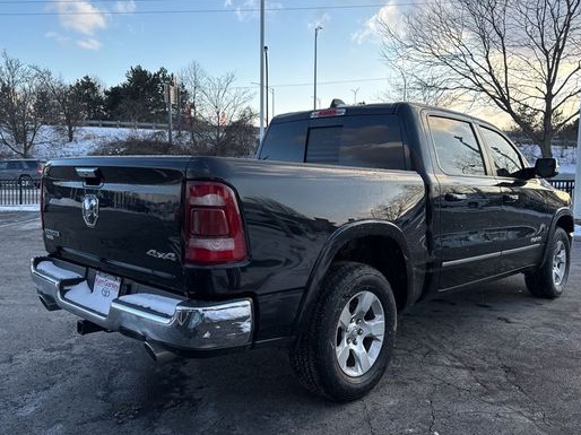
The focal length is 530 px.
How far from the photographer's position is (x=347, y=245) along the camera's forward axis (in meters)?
3.42

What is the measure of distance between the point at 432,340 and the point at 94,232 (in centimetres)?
292

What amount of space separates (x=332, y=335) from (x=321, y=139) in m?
1.97

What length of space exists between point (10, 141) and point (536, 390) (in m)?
51.3

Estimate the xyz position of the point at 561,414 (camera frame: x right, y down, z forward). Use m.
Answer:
(1.67, 1.21, 3.27)

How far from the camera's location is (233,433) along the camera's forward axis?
10.0 ft

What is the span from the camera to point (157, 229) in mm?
2818

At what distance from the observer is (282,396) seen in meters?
3.52

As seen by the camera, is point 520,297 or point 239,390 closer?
point 239,390

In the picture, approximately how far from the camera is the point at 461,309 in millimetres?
5579

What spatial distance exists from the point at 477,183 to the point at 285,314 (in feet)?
7.70

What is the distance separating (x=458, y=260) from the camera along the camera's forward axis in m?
4.24

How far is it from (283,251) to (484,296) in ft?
13.2

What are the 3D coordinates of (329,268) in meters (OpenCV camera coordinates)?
(0.24, 0.32, 3.30)

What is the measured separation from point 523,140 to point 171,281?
133ft

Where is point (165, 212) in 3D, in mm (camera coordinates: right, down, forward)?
(-648, -24, 2760)

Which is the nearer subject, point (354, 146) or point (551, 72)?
point (354, 146)

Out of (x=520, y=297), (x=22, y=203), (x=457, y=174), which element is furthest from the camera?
(x=22, y=203)

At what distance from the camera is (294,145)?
15.6 feet

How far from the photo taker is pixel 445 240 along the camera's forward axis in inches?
160

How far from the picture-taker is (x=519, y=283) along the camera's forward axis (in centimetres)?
684

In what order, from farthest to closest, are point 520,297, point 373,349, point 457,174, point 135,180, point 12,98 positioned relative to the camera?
1. point 12,98
2. point 520,297
3. point 457,174
4. point 373,349
5. point 135,180
